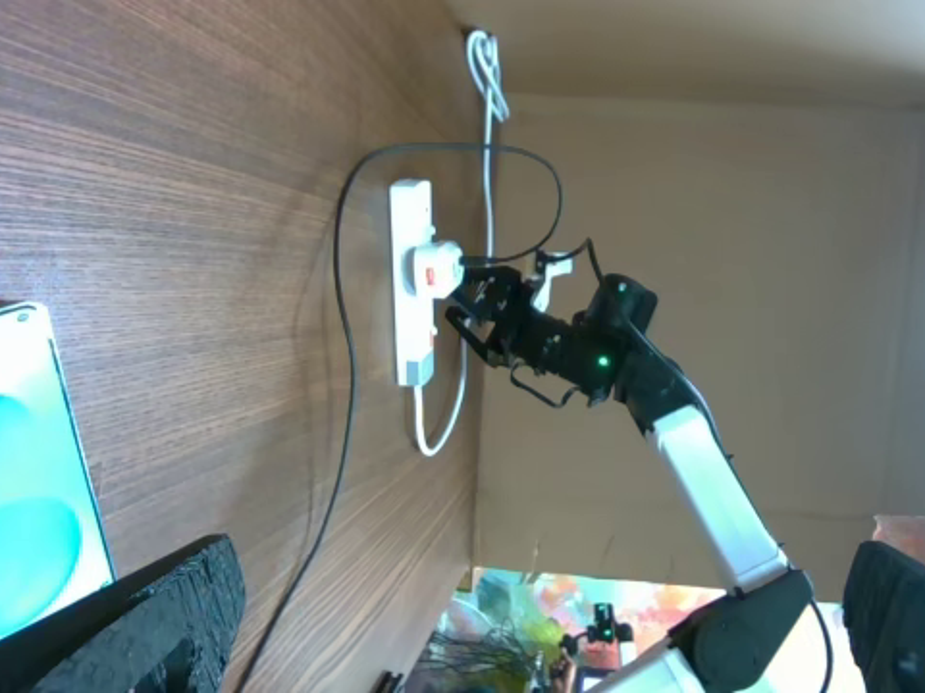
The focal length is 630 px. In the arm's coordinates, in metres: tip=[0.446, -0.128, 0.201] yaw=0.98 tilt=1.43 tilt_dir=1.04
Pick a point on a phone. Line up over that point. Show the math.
Phone: at (24, 561)
Where the gripper would land: left of the picture
Gap right in the picture ≈ 0.079 m
Gap up in the picture ≈ -0.096 m
Picture right, in the arm's axes = (cos(yaw), sin(yaw)) = (cos(0.98), sin(0.98)) = (0.557, 0.830)
Picture up, in the arm's axes = (-sin(yaw), cos(yaw)) = (-0.830, 0.557)
Move = gap right * picture right + gap up * picture up = 0.079 * (0.557, 0.830) + (-0.096) * (-0.830, 0.557) = (0.124, 0.012) m
Target = tip + move = (0.446, -0.128) + (0.124, 0.012) = (0.570, -0.116) m
Distance to move = sqrt(0.124^2 + 0.012^2) = 0.125 m
Lined up already (within 0.02 m)? 0.125 >= 0.02, so no
